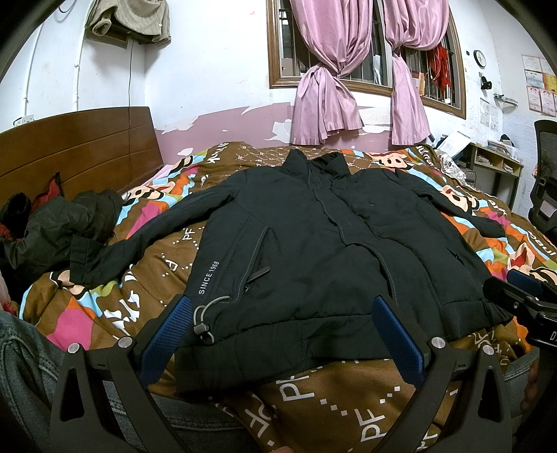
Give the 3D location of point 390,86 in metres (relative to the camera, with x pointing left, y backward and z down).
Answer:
(-0.809, -1.129, -1.096)

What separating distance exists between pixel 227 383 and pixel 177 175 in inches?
40.12

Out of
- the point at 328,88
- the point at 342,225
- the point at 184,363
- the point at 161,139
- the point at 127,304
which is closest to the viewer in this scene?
the point at 184,363

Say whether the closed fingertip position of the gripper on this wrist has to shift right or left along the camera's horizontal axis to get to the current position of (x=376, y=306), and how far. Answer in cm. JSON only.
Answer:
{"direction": "right", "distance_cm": 5.2}

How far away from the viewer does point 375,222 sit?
0.358 meters

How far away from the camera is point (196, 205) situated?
1.313 feet

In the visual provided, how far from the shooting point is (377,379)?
0.397 feet

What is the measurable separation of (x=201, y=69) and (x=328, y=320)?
160.9 cm

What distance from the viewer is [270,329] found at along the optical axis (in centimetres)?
14.1

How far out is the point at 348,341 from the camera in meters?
0.151

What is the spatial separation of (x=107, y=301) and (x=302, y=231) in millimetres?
351

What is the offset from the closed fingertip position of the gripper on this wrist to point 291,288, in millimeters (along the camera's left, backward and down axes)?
(-9, -33, 6)

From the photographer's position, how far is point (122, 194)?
865mm

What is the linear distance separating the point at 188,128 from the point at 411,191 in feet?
4.676

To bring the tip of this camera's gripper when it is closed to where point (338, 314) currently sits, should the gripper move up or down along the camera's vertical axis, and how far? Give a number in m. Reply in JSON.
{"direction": "down", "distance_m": 0.027}

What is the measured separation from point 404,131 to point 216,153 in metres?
1.288

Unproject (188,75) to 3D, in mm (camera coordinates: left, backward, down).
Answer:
(632, -1067, -1104)

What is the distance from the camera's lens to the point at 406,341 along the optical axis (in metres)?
0.068

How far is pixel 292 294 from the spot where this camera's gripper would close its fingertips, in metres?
0.028

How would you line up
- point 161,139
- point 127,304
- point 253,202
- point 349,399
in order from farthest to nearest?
point 161,139, point 253,202, point 127,304, point 349,399

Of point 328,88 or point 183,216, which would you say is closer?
point 183,216

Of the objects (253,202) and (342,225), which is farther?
(253,202)

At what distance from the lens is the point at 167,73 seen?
1.028 meters

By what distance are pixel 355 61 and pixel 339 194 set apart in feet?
4.049

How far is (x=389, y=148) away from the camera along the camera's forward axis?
1359mm

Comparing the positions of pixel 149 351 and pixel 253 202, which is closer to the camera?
pixel 149 351

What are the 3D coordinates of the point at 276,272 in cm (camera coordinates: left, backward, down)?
(0.3, -22.6, 4.0)
